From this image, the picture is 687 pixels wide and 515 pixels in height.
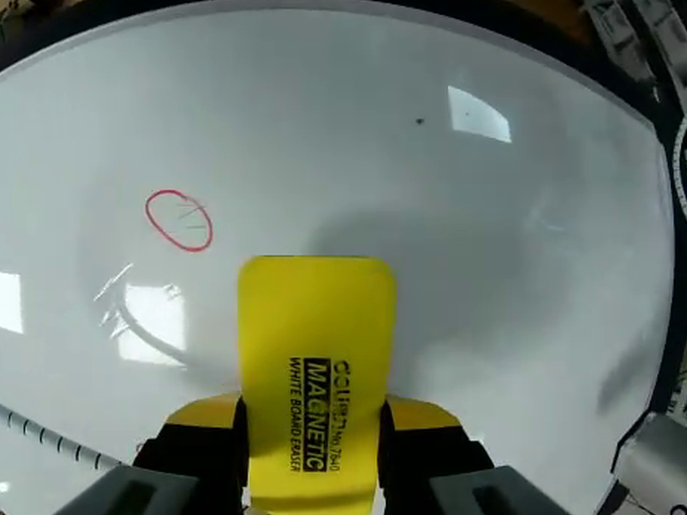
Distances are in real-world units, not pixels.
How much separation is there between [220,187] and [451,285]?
138mm

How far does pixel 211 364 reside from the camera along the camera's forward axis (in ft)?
0.501

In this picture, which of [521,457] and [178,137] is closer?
[178,137]

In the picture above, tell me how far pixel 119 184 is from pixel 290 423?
0.159 metres

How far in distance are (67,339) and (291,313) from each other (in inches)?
6.86

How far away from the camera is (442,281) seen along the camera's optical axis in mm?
169

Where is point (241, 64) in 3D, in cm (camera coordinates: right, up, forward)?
(-5.8, 11.5, 15.3)

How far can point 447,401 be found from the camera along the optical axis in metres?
0.171

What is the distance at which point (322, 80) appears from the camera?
0.159 m

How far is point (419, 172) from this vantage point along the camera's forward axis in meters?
0.167

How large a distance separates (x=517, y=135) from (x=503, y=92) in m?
0.032

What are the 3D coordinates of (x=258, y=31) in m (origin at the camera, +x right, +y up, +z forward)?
(-0.049, 0.142, 0.154)

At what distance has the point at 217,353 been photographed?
6.04 inches

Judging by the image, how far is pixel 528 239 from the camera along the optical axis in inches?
6.98

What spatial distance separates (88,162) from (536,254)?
0.962ft

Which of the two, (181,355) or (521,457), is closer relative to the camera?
(181,355)

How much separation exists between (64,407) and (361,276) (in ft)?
0.757

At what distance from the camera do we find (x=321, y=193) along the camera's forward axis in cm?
16.0

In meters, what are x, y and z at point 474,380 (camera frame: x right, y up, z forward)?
(0.083, -0.076, 0.174)

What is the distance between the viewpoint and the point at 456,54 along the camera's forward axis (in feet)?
0.559
